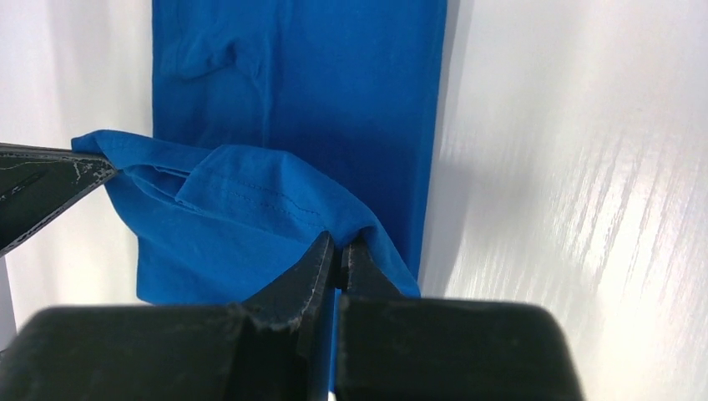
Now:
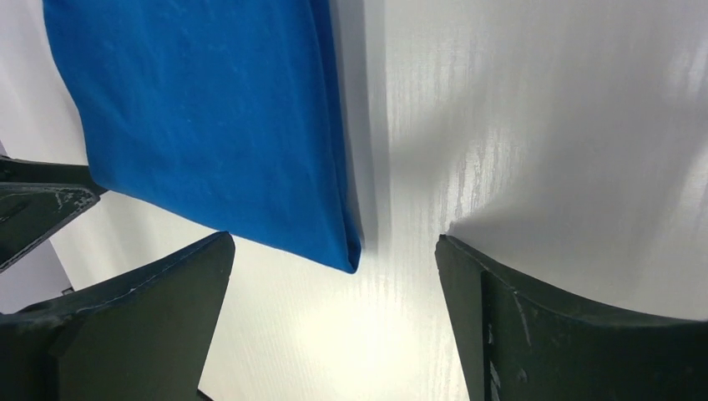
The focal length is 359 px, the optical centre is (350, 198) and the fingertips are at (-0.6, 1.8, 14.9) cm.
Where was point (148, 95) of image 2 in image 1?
[225, 251]
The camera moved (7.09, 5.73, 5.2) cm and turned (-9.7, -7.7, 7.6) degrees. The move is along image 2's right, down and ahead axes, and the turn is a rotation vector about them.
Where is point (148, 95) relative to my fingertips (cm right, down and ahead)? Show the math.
In image 1: (225, 251)
Lens distortion: small
Corrected for the turn = (225, 251) rotated by (9.7, 7.7, -7.6) degrees = (282, 201)
Shift in x = 282 - 148 = 134 px
Pixels from centre = 282 - 350 = -68 px
Depth = (focal length * move right - pixels from centre * move ahead) / shift = (359 * 7.09 - (-68) * 5.2) / 134 = (2545.31 - (-353.6)) / 134 = 2898.91 / 134 = 21.6 cm
Right of the camera = (x - centre x) * depth / focal length = (148 - 350) * 21.6 / 359 = -12.2 cm
Down from the camera = (y - centre y) * depth / focal length = (95 - 198) * 21.6 / 359 = -6.2 cm
Offset = (right, down, depth) - fingertips = (-12.2, -6.2, 21.6) - (-0.6, 1.8, 14.9) = (-11.6, -8.0, 6.7) cm
Is that point where the fingertips would close? no
